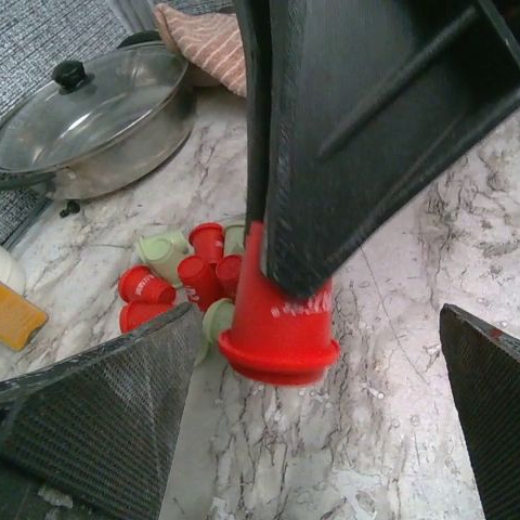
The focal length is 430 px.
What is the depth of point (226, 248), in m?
0.372
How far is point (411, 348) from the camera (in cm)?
29.9
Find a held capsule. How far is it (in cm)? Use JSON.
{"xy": [280, 330], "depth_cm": 11.1}
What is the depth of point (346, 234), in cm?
10.8
